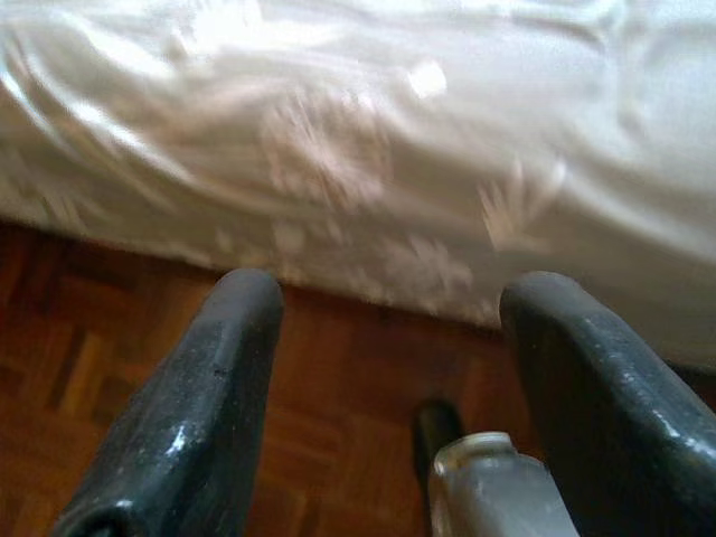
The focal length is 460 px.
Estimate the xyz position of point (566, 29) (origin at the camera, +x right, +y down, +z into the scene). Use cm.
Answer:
(13.2, -15.0, 27.8)

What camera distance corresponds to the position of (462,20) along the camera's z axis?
28.4cm

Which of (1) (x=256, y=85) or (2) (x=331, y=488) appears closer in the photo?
(1) (x=256, y=85)

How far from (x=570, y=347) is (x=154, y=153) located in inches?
12.10

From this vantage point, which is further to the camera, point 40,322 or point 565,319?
point 40,322

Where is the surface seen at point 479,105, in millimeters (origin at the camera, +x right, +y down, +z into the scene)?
(75, -99, 272)

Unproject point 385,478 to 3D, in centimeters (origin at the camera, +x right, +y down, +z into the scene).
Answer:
(4.4, 30.7, 65.7)

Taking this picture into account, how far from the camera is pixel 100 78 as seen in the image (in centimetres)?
30.1

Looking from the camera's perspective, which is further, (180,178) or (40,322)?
(40,322)

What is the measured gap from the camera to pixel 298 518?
0.654 metres

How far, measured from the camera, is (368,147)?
282mm

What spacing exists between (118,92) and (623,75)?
1.060ft

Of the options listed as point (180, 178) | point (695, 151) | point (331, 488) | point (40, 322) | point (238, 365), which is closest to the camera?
point (238, 365)

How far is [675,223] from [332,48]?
0.233 metres

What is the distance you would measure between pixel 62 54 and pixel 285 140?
165 mm

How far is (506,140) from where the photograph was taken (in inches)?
10.57

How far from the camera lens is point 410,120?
0.276 metres

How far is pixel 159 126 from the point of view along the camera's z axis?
302mm

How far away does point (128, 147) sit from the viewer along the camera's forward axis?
311 millimetres

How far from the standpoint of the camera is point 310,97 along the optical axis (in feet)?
0.931

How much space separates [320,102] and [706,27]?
0.241 m

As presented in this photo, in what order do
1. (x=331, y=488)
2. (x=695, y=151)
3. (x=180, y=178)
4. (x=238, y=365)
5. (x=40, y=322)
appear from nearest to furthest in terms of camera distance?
(x=238, y=365)
(x=695, y=151)
(x=180, y=178)
(x=331, y=488)
(x=40, y=322)

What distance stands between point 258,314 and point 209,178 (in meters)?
0.254
